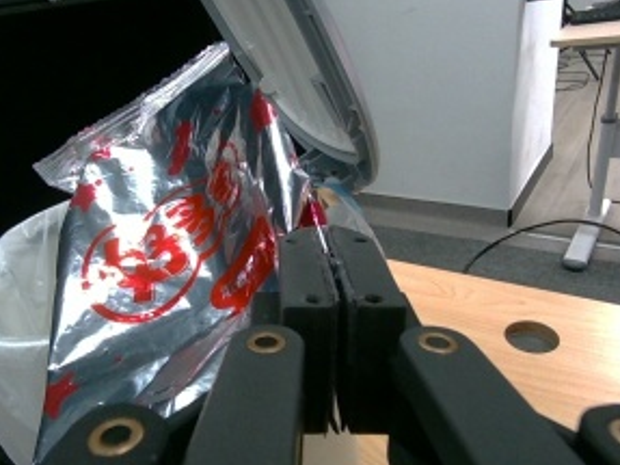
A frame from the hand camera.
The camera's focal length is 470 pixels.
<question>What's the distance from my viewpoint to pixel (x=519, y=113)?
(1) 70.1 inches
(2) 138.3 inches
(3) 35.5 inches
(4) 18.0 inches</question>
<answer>(1) 70.1 inches</answer>
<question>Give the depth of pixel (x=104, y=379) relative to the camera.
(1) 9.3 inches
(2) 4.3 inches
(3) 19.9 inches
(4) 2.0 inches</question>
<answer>(2) 4.3 inches</answer>
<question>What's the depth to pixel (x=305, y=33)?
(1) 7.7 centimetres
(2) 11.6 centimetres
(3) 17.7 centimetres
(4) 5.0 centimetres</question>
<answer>(3) 17.7 centimetres</answer>
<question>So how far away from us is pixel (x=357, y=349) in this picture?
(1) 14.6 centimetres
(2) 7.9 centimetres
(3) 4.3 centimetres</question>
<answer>(2) 7.9 centimetres</answer>
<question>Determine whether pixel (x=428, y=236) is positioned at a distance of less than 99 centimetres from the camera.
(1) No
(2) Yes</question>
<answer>(1) No</answer>
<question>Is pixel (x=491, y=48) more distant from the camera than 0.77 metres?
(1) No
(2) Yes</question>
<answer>(2) Yes</answer>
